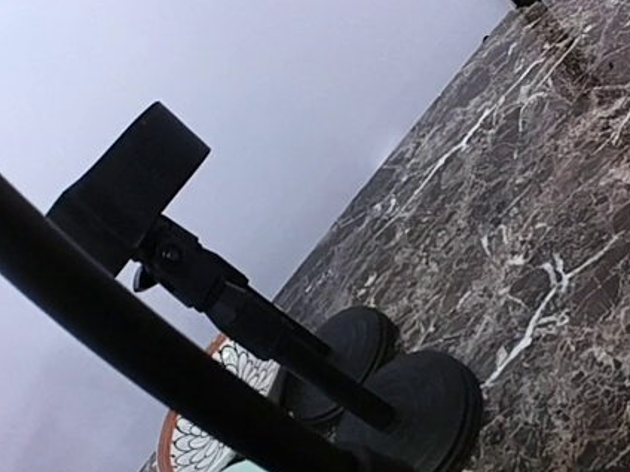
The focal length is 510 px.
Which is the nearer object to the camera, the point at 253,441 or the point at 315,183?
the point at 253,441

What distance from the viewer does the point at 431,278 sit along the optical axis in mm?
387

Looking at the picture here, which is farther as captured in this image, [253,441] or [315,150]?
[315,150]

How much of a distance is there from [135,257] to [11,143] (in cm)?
42.4

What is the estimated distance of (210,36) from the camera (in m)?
0.58

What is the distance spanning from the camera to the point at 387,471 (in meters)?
0.09

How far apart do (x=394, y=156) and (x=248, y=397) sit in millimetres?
563

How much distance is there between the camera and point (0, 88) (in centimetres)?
51.0

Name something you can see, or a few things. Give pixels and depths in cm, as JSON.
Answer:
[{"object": "stand", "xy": [110, 328], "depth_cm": 7.2}]

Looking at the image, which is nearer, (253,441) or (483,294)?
(253,441)

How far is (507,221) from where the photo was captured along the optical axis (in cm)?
36.0

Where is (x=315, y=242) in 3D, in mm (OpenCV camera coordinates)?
(1, 9, 657)

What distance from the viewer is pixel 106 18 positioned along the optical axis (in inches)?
21.14

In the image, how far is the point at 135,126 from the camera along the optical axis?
23.1cm

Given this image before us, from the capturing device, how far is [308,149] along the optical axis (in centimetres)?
63.6

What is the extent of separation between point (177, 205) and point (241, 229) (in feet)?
0.28

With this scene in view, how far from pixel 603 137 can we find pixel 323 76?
384mm

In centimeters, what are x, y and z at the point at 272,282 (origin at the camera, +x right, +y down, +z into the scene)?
(-5.4, 5.9, 64.7)
